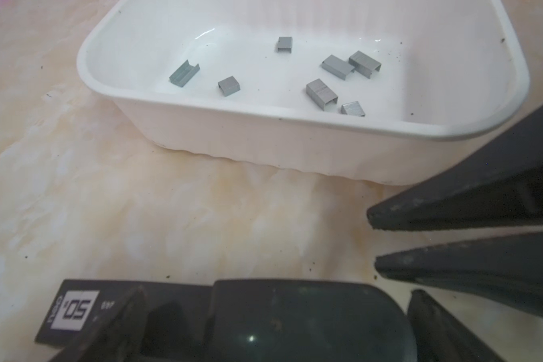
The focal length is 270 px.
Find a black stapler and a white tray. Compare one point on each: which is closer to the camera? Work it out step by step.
Black stapler: pixel (296, 326), depth: about 7.8 cm
White tray: pixel (87, 51), depth: about 16.3 cm
Depths: 7.8 < 16.3
Closer: black stapler
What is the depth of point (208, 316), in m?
0.088
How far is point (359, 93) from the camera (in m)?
0.213
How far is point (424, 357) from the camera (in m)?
0.084
